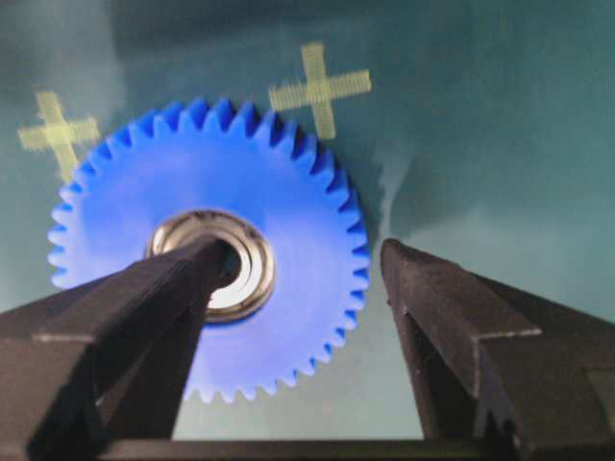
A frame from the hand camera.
What's the camera depth reading for the spot at pixel (452, 194)?
Answer:
about 0.172 m
What's the camera's distance to the silver bearing?
Answer:
about 0.166 m
Give the depth of the spot at pixel (503, 192) relative to the camera.
Answer:
about 0.171 m
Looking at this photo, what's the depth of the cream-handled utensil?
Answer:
cream-handled utensil not visible
